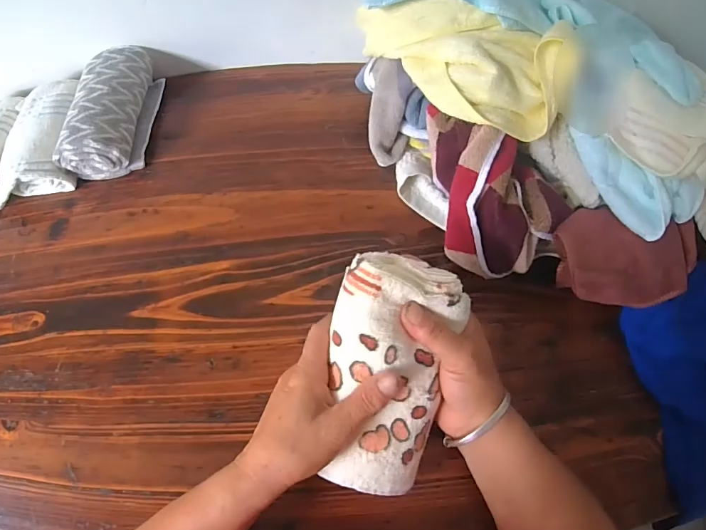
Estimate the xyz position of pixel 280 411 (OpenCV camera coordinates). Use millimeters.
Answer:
(-49, 101, 288)

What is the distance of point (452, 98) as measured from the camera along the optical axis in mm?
371

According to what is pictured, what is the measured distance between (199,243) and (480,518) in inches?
15.08

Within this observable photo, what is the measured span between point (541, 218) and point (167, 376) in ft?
1.228

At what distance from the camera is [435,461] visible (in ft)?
1.192

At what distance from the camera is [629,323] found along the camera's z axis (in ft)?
1.351

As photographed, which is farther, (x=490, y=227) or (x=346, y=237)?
(x=346, y=237)

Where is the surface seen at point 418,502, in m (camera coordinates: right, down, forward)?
(0.063, 0.199, 0.336)

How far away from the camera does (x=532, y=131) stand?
381mm

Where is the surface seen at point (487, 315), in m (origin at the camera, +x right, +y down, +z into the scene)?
(0.133, 0.045, 0.418)

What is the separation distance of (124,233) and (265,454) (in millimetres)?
299

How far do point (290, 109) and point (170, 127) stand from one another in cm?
15.0

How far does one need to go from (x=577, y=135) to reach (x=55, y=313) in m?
0.563

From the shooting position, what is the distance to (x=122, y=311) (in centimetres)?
39.6

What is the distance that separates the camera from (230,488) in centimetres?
26.5

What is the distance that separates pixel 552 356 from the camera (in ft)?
1.340

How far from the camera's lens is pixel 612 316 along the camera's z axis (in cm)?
43.5

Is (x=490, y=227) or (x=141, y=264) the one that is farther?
(x=141, y=264)

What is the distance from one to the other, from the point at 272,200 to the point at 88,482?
1.127 feet

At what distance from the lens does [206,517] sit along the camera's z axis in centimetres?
25.7
